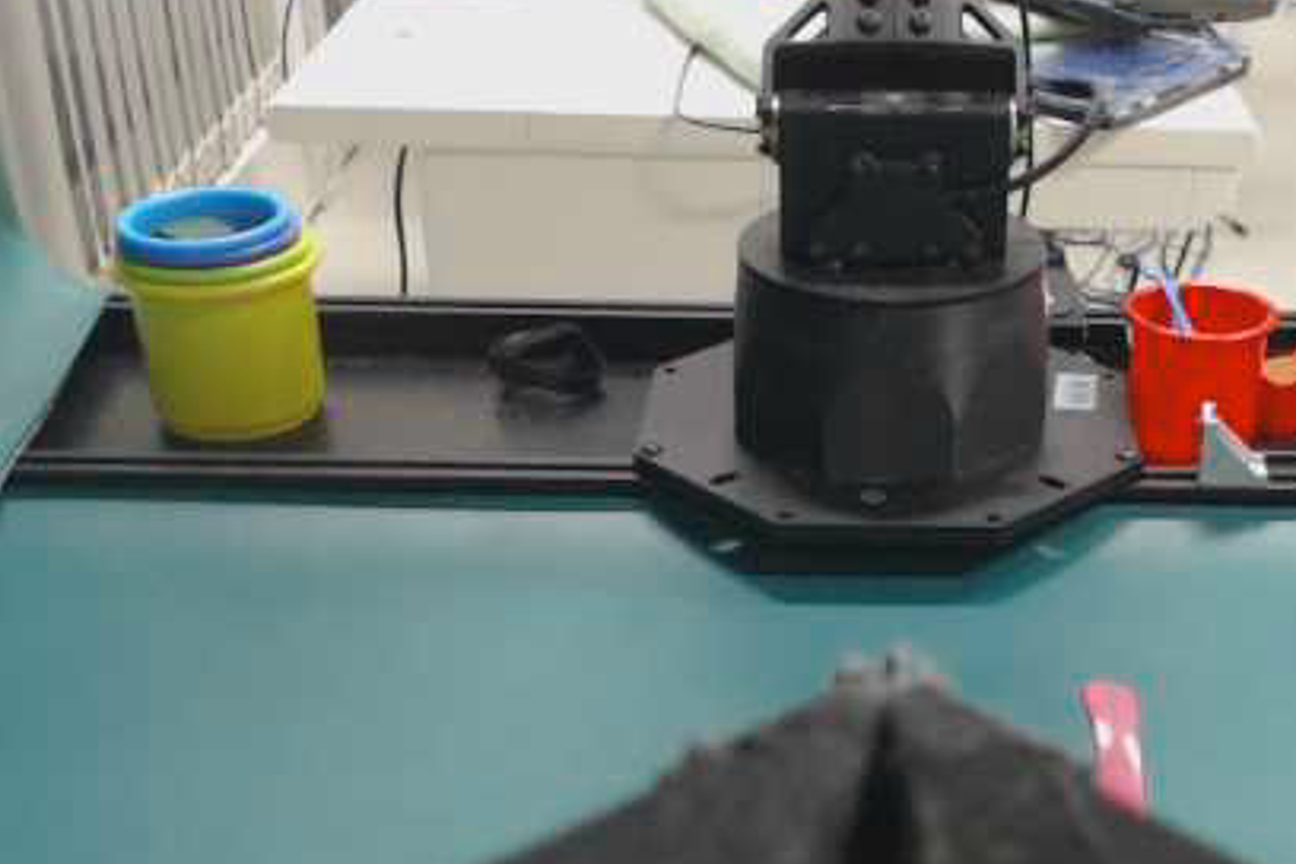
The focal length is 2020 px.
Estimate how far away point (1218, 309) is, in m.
0.89
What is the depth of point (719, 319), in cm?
94.3
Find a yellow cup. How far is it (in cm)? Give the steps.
Location: (217, 328)
Edges: (143, 357), (316, 333)
Size in the image = √((316 − 143)² + (357 − 333)²) = 175 px
Real size ≈ 7.1 cm
Depth = focal length × real size ÷ size in the image = 2020 × 7.1 ÷ 175 = 82.0 cm
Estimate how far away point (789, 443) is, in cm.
77.8
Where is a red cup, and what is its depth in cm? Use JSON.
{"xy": [1199, 360], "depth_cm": 83.8}
